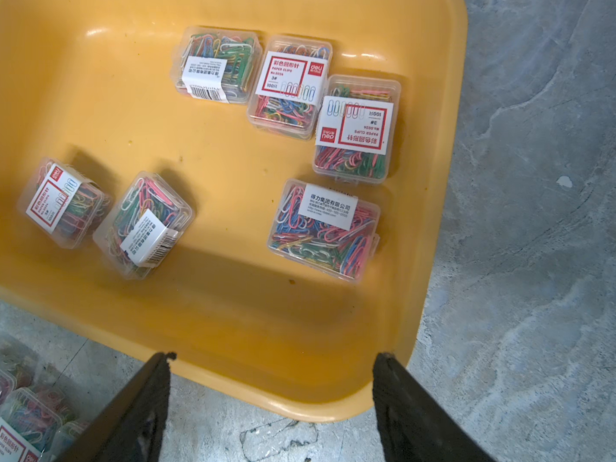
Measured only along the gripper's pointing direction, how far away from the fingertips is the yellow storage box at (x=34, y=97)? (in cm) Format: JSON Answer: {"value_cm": 23.2}
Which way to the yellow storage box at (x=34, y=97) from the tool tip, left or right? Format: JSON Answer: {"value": "left"}
